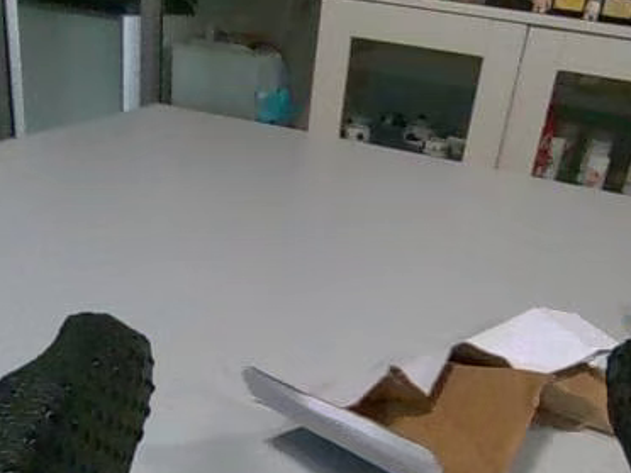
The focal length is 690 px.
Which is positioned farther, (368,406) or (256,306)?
(256,306)

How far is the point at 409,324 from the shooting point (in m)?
0.425

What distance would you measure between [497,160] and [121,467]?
1.198 metres

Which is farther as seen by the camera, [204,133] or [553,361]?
[204,133]

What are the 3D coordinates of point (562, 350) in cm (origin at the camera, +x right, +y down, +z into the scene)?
(13.6, 6.3, 37.2)

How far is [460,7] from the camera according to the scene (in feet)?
3.805

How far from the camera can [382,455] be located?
0.764 ft

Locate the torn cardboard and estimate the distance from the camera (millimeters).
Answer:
(446, 412), 303 millimeters

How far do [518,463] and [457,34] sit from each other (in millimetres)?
982

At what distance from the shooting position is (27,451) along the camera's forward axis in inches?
2.52

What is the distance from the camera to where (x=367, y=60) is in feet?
4.084

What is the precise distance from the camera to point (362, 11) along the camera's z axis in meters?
1.209

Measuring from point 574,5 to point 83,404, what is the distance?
1.435 m

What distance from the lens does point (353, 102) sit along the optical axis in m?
1.283

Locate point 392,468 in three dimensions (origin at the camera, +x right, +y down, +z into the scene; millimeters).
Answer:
(27, 81, 234)

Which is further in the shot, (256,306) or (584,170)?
(584,170)

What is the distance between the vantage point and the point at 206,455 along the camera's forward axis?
290mm

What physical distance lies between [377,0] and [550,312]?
2.976ft
